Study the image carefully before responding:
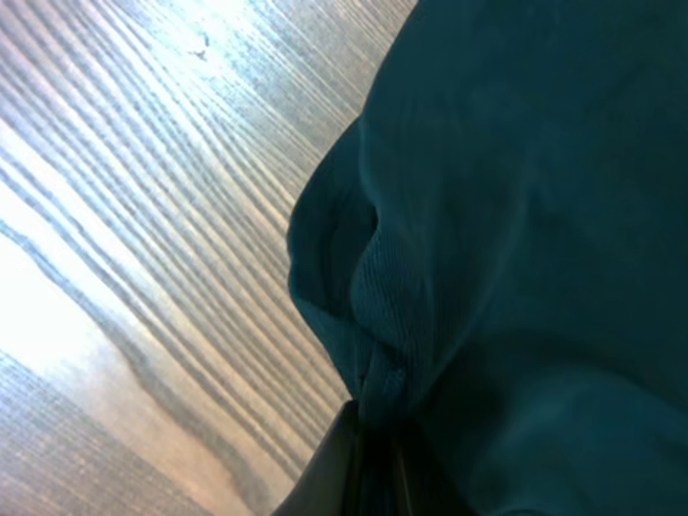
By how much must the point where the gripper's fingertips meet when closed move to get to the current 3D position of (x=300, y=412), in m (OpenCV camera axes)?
(-0.030, 0.049, 0.156)

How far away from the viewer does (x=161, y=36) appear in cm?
22.5

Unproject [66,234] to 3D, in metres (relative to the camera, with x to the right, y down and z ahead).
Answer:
(-0.132, -0.011, 0.232)

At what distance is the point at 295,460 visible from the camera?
0.254 meters

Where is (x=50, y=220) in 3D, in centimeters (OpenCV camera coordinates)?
(-13.8, -1.8, 23.1)

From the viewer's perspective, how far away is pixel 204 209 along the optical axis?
0.773 feet

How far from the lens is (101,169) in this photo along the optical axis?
230 mm

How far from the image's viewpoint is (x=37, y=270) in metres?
0.233

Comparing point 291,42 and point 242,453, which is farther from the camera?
point 242,453

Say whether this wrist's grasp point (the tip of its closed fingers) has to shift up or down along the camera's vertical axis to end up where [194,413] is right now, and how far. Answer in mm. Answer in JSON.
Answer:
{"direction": "down", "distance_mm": 47}

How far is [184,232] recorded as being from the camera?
0.236 metres

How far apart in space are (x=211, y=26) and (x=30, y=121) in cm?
9.4

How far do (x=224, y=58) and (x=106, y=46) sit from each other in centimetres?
5.3

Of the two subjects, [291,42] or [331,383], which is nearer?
[291,42]

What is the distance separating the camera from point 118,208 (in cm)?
23.3

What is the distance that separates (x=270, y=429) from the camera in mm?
251

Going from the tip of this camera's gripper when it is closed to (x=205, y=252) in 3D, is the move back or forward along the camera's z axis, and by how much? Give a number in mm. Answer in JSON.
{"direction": "forward", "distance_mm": 143}

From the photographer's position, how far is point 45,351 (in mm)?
238

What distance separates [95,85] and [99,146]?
28mm

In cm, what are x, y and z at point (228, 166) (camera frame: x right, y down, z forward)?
(-5.6, -4.5, 23.4)

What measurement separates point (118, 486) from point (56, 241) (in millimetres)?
129

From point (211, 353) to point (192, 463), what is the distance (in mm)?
61

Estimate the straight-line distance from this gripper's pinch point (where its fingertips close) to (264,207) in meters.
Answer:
0.162

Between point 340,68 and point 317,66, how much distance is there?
0.037 ft
